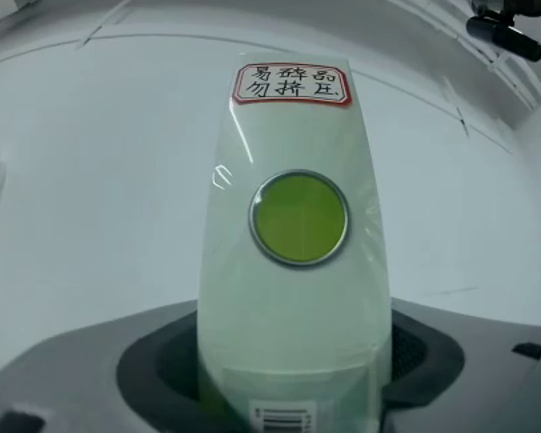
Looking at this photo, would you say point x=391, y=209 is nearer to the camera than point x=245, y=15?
yes
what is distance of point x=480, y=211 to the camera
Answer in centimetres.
From where the picture was taken, point x=480, y=211 is about 73.9 cm away.
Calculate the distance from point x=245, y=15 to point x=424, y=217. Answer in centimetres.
Point x=245, y=15 and point x=424, y=217 are 157.4 cm apart.
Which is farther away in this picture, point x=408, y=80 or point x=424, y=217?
Of point x=408, y=80 and point x=424, y=217, the one sitting further away is point x=408, y=80.
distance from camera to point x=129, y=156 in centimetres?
The distance between the lens and point x=129, y=156 is 59.2 cm.
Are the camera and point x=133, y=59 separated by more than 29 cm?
yes
